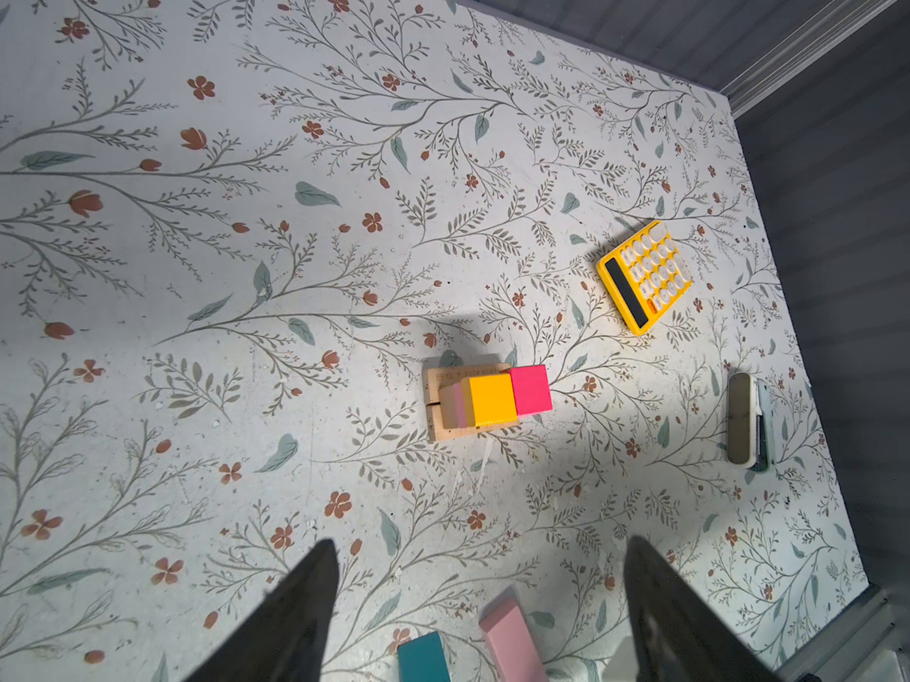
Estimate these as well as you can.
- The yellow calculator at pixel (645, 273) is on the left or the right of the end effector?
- For the yellow calculator at pixel (645, 273), it's right.
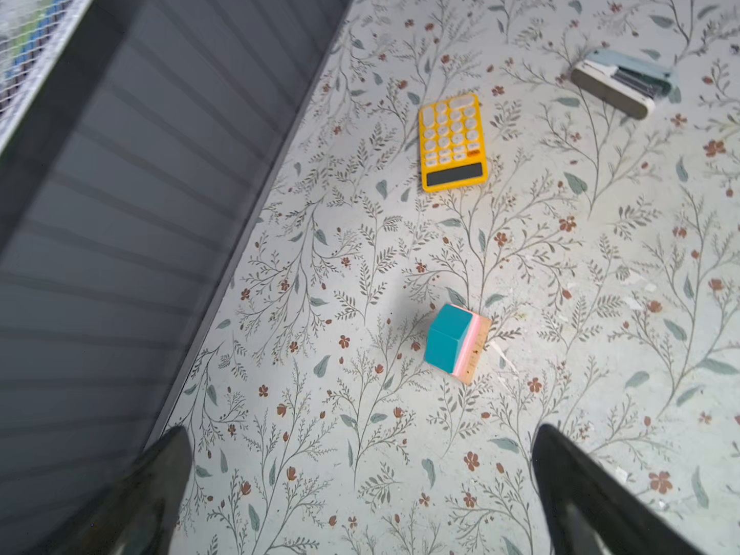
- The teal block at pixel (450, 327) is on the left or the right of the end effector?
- For the teal block at pixel (450, 327), it's right.
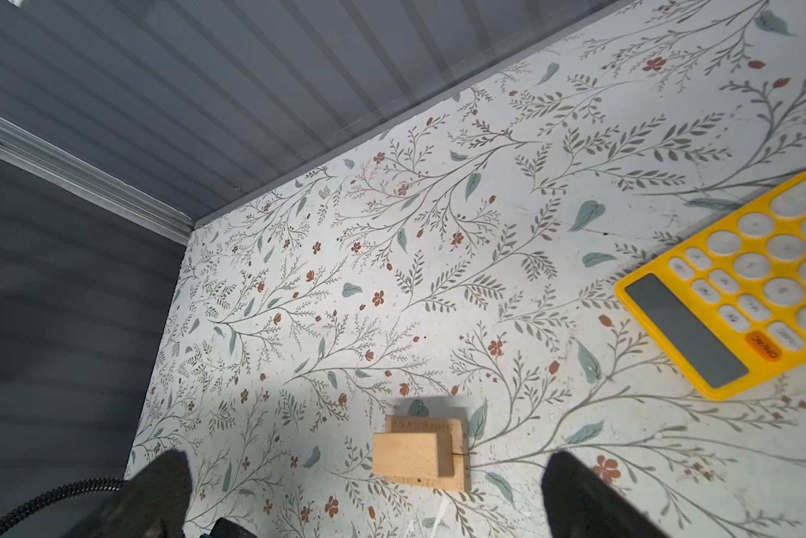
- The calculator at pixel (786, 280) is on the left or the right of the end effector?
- For the calculator at pixel (786, 280), it's right.
